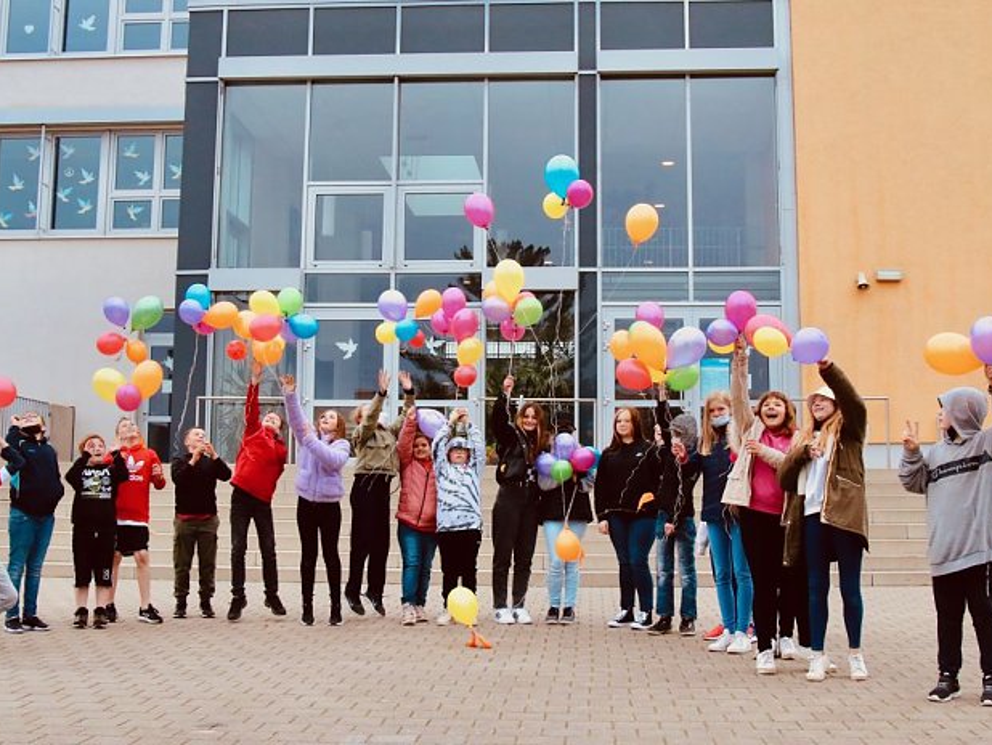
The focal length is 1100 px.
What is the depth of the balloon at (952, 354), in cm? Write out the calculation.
Edge pixels: (923, 359), (978, 359)
Actual span ≈ 31.8 cm
Span in the image = 978 - 923 = 55 px
Depth = focal length * actual span / span in the image = 1100 * 31.8 / 55 = 636.0 cm
